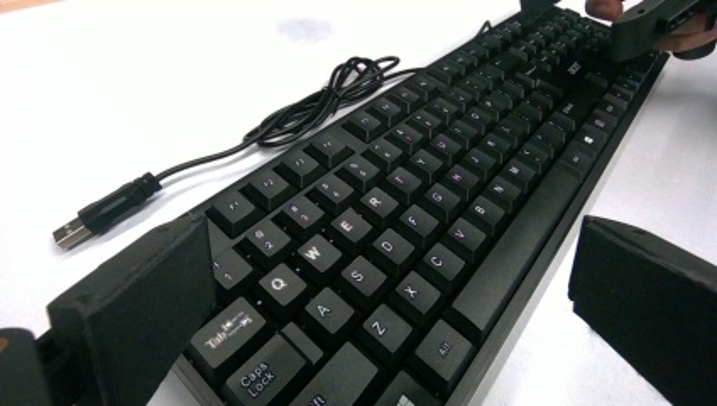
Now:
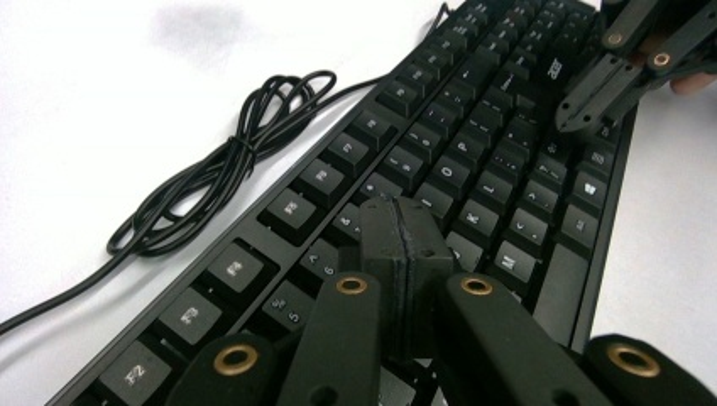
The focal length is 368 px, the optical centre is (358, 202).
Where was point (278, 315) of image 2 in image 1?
[354, 171]
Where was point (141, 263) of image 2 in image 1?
[262, 151]
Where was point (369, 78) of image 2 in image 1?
[423, 66]
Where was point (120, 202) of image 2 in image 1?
[250, 119]
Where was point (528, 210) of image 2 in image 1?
[535, 145]
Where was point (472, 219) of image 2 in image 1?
[490, 143]
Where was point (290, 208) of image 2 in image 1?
[364, 121]
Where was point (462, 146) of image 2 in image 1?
[488, 103]
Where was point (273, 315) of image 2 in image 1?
[351, 171]
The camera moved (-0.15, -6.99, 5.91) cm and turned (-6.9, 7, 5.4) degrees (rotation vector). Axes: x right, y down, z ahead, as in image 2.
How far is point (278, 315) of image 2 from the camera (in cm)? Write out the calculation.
In image 1: (354, 171)
Lens distortion: small
Without the rotation = (354, 171) rotated by (6.9, -7, -5.4) degrees = (303, 128)
Disparity in y = 128 - 315 = -187 px
Pixels from centre = 128 - 202 = -74 px
Depth = (focal length × move down - pixels from centre × move ahead) / disparity = (368 × (-6.99) - (-74) × 5.91) / (-187) = (-2572.32 - (-437.34)) / (-187) = -2134.98 / (-187) = 11.4 cm
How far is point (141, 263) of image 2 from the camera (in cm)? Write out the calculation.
In image 1: (262, 151)
Lens distortion: small
Without the rotation = (262, 151) rotated by (6.9, -7, -5.4) degrees = (202, 114)
Disparity in y = 114 - 263 = -149 px
Pixels from centre = 114 - 202 = -88 px
Depth = (focal length × move down - pixels from centre × move ahead) / disparity = (368 × (-6.99) - (-88) × 5.91) / (-149) = (-2572.32 - (-520.08)) / (-149) = -2052.24 / (-149) = 13.8 cm
